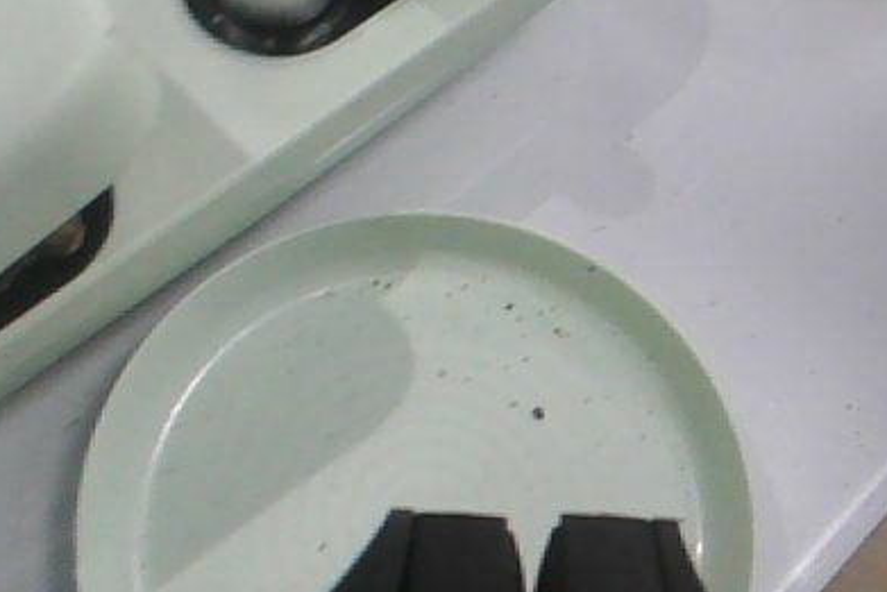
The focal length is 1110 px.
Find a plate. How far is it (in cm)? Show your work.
Position in the image: (429, 364)
Edges: (77, 509), (716, 394)
Size in pixels = √((716 − 77)² + (509 − 394)²) = 649 px
Actual size ≈ 18.2 cm
Depth = focal length × actual size ÷ size in pixels = 1110 × 18.2 ÷ 649 = 31.1 cm
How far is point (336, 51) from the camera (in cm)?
31.2
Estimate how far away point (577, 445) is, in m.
0.34
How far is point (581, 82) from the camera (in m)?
0.39
